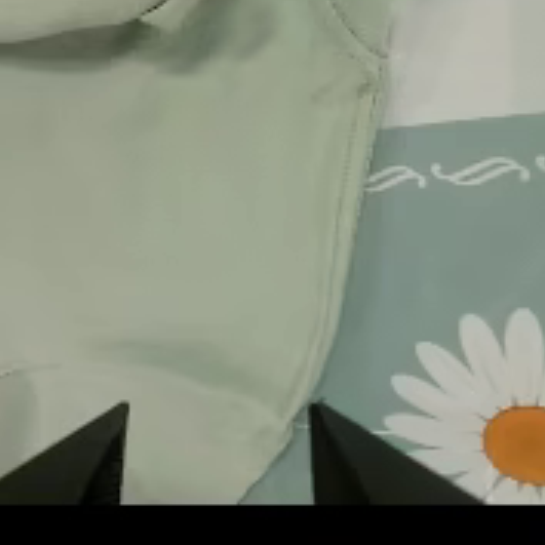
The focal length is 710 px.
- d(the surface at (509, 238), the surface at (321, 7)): 11cm
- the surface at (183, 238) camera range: 32cm
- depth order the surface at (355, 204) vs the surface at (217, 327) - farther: The surface at (217, 327)
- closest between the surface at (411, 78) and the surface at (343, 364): The surface at (411, 78)
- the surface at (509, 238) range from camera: 27cm
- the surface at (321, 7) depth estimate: 26cm
